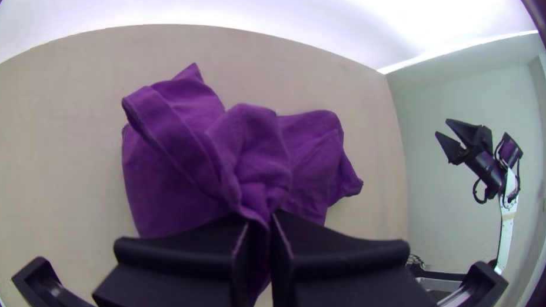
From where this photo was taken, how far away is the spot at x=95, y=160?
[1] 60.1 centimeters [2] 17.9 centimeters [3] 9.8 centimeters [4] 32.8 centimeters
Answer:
[2]
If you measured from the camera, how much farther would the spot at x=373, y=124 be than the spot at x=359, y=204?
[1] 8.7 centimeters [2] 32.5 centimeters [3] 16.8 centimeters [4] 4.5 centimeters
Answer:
[1]
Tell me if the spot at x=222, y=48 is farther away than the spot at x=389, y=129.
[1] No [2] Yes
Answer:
[1]
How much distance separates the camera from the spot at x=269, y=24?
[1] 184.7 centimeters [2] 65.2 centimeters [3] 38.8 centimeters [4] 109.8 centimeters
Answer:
[3]
